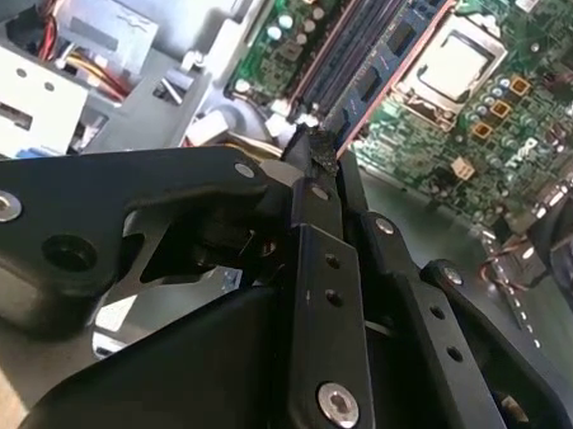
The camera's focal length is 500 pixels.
- Find the distance between pixel (x=395, y=103) and the camera. Measure in centimeters.
= 33.3
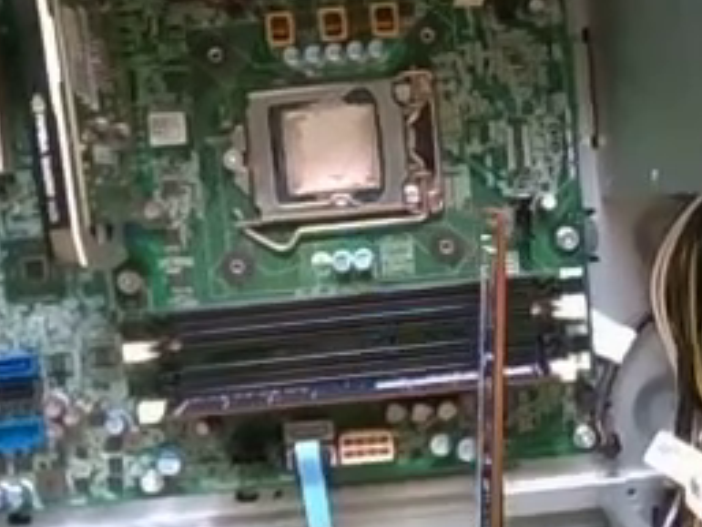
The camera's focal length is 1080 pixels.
- Find the distance between pixel (x=580, y=490) and the camera. Measure in centimeters.
= 39.5
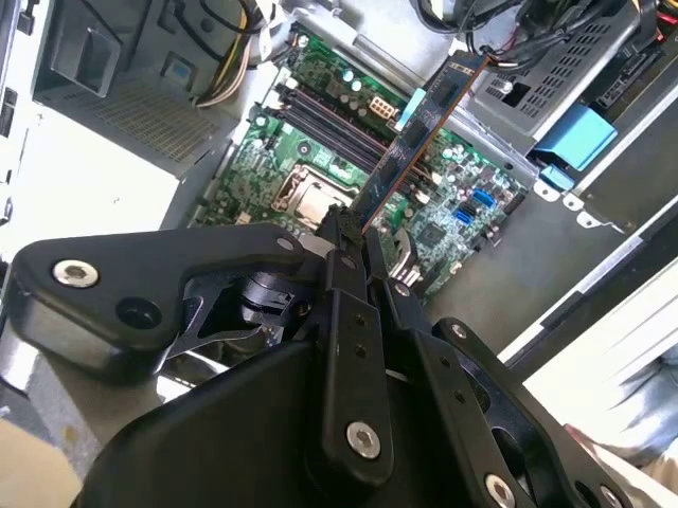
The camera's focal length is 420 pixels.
- Find the distance between pixel (x=636, y=213) and the camera. Measure in centimeters.
= 24.7
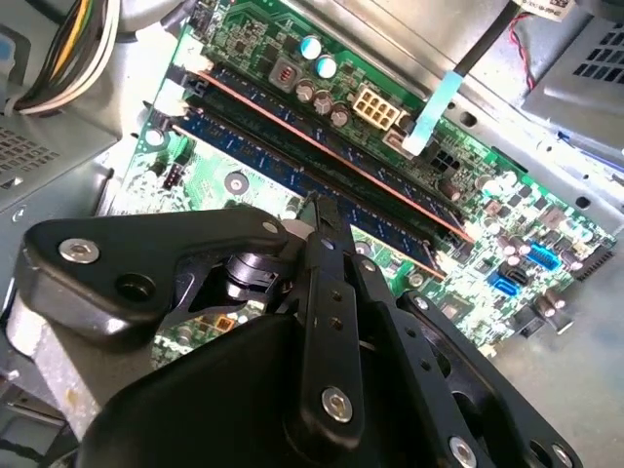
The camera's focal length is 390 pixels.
- Find the distance between pixel (x=19, y=441) and the camera. Measure in centimeters.
= 19.4
